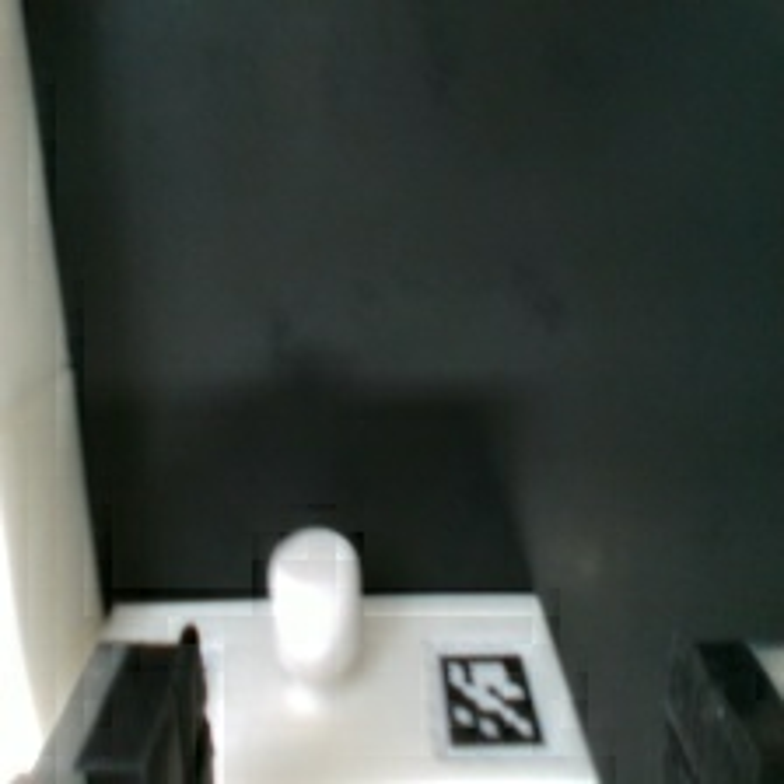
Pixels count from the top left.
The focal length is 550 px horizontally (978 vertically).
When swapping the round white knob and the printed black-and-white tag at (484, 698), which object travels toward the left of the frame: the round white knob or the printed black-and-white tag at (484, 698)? The printed black-and-white tag
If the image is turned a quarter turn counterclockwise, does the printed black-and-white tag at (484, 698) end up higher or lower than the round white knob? Higher
